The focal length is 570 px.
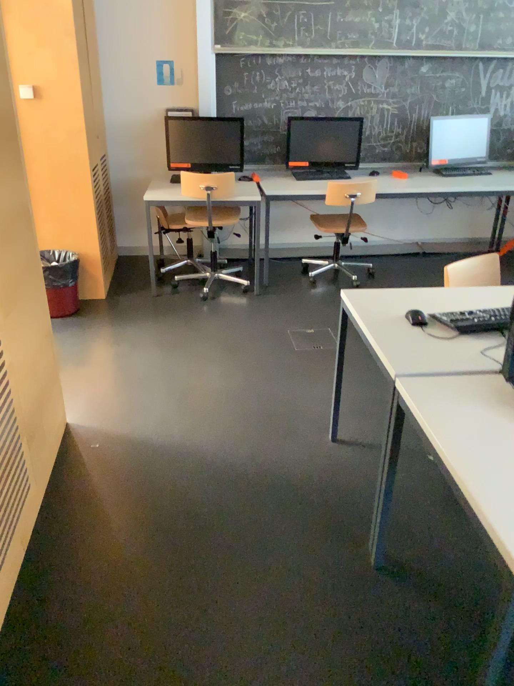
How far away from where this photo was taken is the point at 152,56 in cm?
446

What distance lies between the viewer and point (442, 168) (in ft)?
15.3

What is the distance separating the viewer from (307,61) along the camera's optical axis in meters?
4.49

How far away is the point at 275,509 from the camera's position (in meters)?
2.19

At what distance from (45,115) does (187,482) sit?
102 inches

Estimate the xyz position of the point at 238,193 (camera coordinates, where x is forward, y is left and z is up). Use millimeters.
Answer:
(4004, 124, 1003)

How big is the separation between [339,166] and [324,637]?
12.0 feet

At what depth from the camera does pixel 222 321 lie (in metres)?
3.80

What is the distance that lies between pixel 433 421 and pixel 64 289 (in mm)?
2910

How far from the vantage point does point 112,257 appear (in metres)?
4.45

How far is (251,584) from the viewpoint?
187 centimetres

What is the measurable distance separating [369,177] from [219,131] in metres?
1.21

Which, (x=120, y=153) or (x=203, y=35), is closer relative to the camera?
(x=203, y=35)

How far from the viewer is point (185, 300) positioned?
414 cm

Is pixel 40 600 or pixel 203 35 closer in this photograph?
pixel 40 600

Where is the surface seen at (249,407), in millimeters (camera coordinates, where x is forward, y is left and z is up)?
(2842, 35, -359)

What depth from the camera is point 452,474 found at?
128 cm

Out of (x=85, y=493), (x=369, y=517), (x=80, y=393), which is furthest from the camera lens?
(x=80, y=393)

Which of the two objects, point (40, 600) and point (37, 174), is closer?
point (40, 600)

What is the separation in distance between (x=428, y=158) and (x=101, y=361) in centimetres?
313

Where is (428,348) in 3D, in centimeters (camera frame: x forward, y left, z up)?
(181, -55, -4)

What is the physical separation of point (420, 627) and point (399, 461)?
82 centimetres

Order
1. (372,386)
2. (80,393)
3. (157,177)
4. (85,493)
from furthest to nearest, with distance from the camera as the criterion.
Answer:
(157,177) → (80,393) → (372,386) → (85,493)
